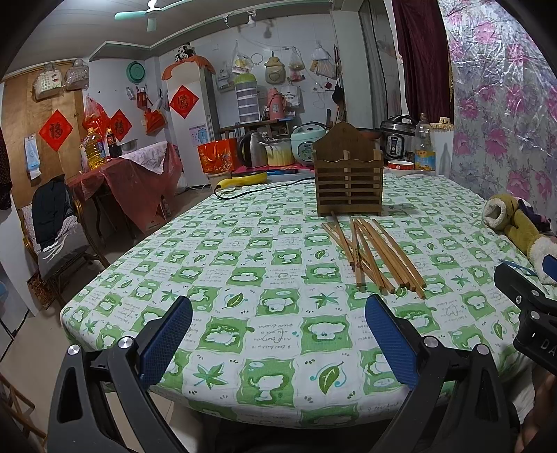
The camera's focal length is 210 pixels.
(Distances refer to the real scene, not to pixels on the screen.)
The spot at pixel (285, 177) and the spot at pixel (184, 204) are 173.5 centimetres apart.
Looking at the spot at pixel (357, 264) and the spot at pixel (375, 104), the camera sits closer to the spot at pixel (357, 264).
Seen from the camera, the spot at pixel (307, 180) lies at a depth of 78.3 centimetres.
The distance between the lens and the spot at pixel (149, 180) is 151.4 centimetres.
